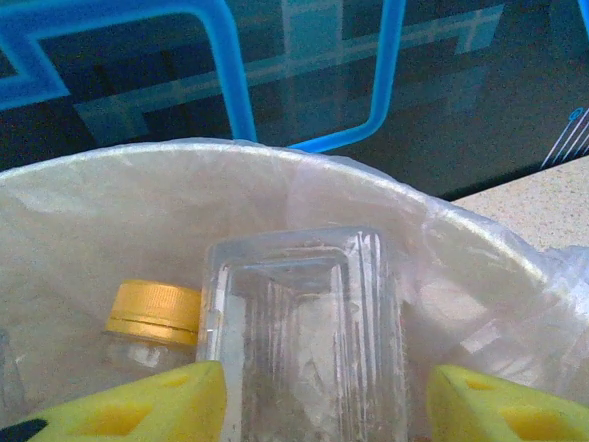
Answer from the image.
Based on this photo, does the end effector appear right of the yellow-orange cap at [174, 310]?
Yep.
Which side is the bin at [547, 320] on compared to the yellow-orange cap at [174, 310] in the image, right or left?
Right.
